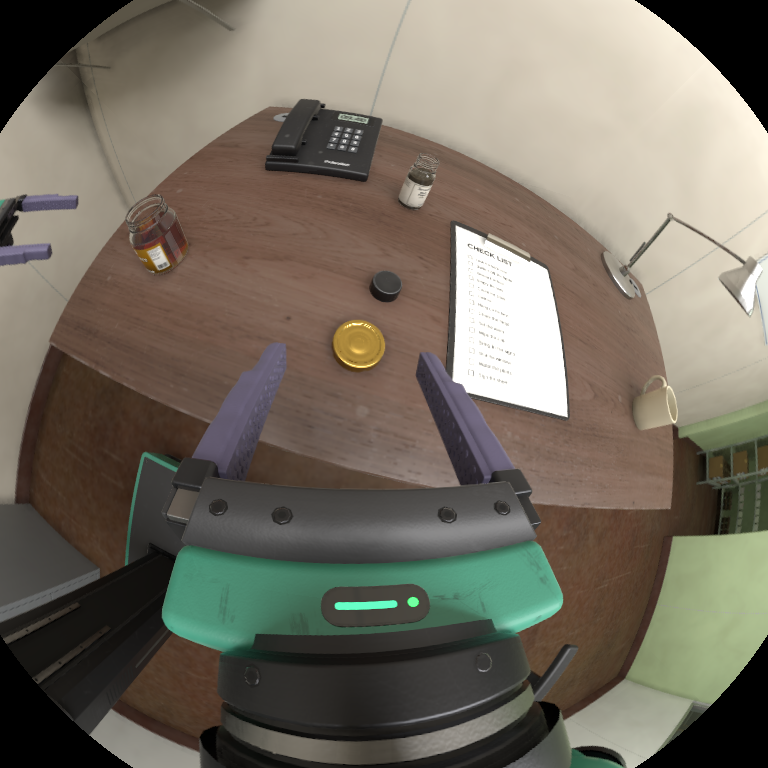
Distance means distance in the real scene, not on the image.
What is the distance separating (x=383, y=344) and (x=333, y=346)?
55 millimetres

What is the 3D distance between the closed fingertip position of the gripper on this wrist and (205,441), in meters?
0.103

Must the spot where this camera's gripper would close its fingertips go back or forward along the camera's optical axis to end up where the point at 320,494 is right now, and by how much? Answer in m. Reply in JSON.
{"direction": "back", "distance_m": 0.108}

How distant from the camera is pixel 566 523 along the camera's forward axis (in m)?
1.127

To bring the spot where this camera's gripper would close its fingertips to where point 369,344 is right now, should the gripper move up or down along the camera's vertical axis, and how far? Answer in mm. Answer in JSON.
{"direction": "up", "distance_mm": 28}

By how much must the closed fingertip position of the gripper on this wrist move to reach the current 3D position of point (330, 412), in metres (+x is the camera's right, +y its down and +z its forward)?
(-0.036, 0.044, 0.113)

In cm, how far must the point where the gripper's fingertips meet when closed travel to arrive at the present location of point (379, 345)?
13.7

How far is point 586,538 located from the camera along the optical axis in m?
1.136

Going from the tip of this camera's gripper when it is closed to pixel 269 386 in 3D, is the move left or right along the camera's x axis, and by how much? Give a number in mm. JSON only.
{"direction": "left", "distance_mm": 34}

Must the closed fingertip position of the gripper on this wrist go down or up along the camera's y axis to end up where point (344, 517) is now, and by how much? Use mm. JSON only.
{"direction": "down", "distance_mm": 44}

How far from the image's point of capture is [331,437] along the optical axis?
0.273m

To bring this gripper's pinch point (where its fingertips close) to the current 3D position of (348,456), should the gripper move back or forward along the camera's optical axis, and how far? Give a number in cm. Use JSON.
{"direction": "forward", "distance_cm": 10.5}

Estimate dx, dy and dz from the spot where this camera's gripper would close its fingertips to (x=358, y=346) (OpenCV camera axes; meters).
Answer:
(-0.008, -0.025, 0.127)

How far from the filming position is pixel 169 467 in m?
0.596

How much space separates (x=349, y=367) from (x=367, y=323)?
0.180ft

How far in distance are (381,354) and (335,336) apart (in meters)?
0.053

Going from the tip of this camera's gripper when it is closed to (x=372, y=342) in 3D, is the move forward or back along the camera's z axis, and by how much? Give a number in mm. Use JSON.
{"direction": "forward", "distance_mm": 133}

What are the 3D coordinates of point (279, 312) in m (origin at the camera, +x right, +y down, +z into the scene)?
(-0.120, -0.082, 0.296)

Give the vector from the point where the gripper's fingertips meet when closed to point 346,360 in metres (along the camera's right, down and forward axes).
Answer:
(-0.020, -0.010, 0.118)

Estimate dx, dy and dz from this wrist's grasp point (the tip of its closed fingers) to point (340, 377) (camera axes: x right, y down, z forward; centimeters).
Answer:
(-2.7, 0.8, 12.6)
